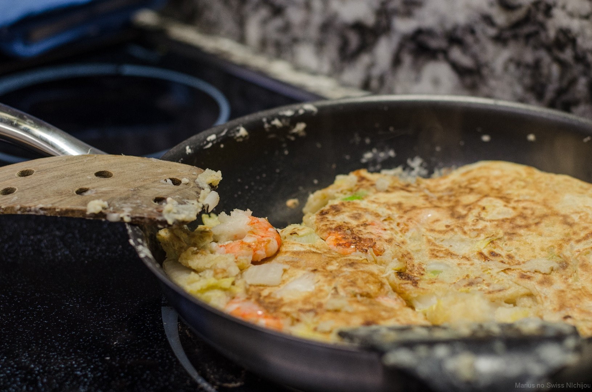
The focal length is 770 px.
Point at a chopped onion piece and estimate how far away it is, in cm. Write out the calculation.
Position in the image: (264, 274)
Edge pixels: (243, 277), (289, 267)
Size in pixels = sqrt((289 - 243)**2 + (277 - 267)**2) = 47 px
Real size ~ 2.4 cm
Distance from the camera = focal length * real size / size in pixels = 770 * 2.4 / 47 = 39.3 cm
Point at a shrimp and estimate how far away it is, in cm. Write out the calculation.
Position in the image: (245, 236)
Edge pixels: (212, 227), (280, 244)
Size in pixels = sqrt((280 - 212)**2 + (244 - 227)**2) = 70 px
Real size ~ 3.8 cm
Distance from the camera = focal length * real size / size in pixels = 770 * 3.8 / 70 = 41.8 cm
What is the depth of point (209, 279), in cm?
38.4
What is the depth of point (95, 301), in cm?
42.2
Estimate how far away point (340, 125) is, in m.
0.522
